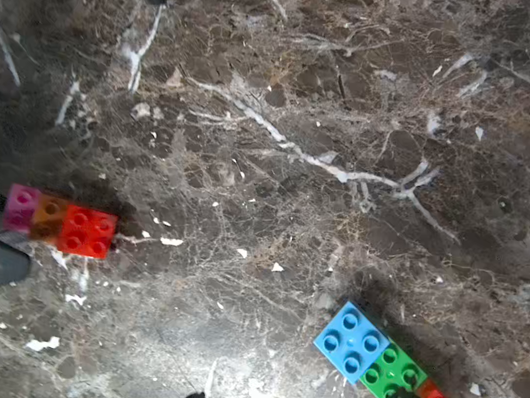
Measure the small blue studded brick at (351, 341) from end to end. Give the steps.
Actual size: about 3.1 cm
Opposite edges: (331, 362), (371, 322)
Apparent size = sqrt((371 - 331)^2 + (362 - 322)^2) = 57 px
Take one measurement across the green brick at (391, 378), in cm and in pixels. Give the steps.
Actual size: about 3.1 cm
Opposite edges: (375, 396), (410, 358)
Apparent size = sqrt((410 - 375)^2 + (396 - 358)^2) = 52 px
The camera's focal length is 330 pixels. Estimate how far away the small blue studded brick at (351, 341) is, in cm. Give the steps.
Distance from the camera = focal length * actual size / apparent size = 330 * 3.1 / 57 = 17.9 cm
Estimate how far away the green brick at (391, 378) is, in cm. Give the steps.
Distance from the camera = focal length * actual size / apparent size = 330 * 3.1 / 52 = 19.7 cm
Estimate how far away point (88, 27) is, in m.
0.284
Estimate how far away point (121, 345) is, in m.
0.259
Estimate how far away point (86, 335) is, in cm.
26.4
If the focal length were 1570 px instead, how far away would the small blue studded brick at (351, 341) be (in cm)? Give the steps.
Distance from the camera = focal length * actual size / apparent size = 1570 * 3.1 / 57 = 85.4 cm
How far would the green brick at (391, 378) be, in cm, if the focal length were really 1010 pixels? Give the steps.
Distance from the camera = focal length * actual size / apparent size = 1010 * 3.1 / 52 = 60.2 cm
